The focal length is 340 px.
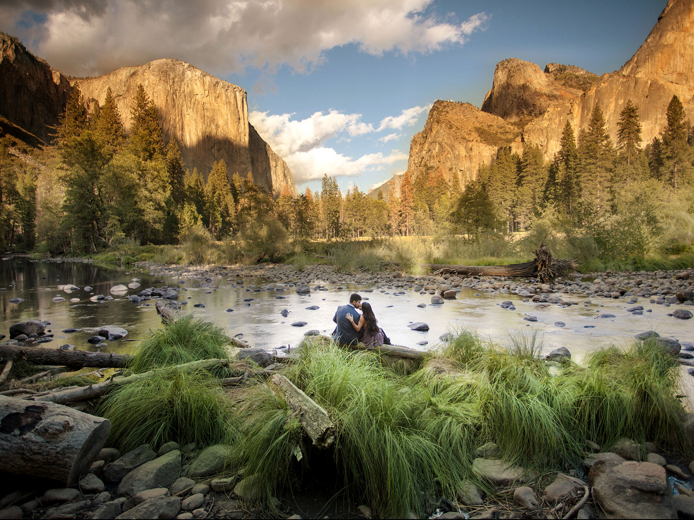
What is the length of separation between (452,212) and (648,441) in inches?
996

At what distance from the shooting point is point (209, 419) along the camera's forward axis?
339 cm

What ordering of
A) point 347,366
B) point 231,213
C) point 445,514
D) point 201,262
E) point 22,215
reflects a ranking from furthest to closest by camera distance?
1. point 231,213
2. point 22,215
3. point 201,262
4. point 347,366
5. point 445,514

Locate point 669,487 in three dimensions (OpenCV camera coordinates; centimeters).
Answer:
(206, 145, 210)

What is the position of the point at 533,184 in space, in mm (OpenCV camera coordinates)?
(30844, -12498, 55397)

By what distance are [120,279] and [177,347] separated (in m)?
15.8

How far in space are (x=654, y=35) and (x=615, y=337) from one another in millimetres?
6994

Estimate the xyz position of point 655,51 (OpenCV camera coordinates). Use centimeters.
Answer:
(762, -514, 815)

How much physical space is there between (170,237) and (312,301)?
32488 mm

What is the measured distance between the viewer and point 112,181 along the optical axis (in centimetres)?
3115

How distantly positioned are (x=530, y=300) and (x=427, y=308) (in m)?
3.63

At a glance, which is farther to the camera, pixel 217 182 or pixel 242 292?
pixel 217 182

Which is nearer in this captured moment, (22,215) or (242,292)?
(242,292)

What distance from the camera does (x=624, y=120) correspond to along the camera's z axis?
107ft

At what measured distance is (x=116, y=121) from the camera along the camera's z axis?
4282 cm

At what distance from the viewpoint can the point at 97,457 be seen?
300 centimetres

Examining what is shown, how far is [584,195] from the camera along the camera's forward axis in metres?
40.6

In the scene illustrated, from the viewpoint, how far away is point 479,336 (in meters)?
5.25

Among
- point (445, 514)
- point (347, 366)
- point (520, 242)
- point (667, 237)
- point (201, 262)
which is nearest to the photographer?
point (445, 514)

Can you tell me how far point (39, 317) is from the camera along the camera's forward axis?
9.11m

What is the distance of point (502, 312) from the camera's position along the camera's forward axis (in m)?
9.13

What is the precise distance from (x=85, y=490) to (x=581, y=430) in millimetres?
4110

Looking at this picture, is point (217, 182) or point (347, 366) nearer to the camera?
point (347, 366)
